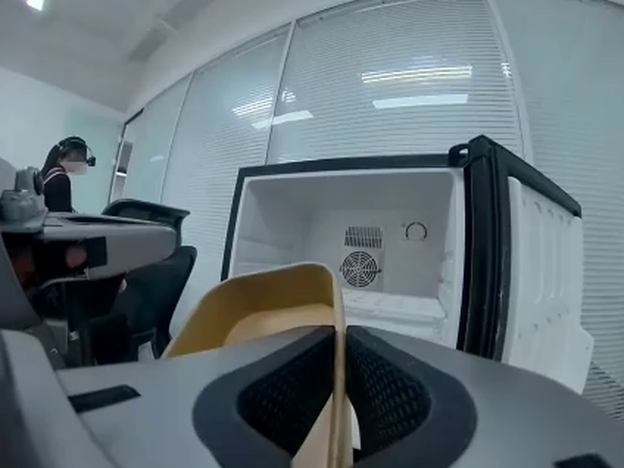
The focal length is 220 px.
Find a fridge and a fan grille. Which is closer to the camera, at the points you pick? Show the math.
Fridge: pixel (458, 247), depth ≈ 26.2 cm
Fan grille: pixel (359, 268), depth ≈ 50.3 cm
Comparison: 26.2 < 50.3
Answer: fridge
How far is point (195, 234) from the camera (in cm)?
121.4
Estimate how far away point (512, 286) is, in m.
0.207
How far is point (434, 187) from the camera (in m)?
0.332
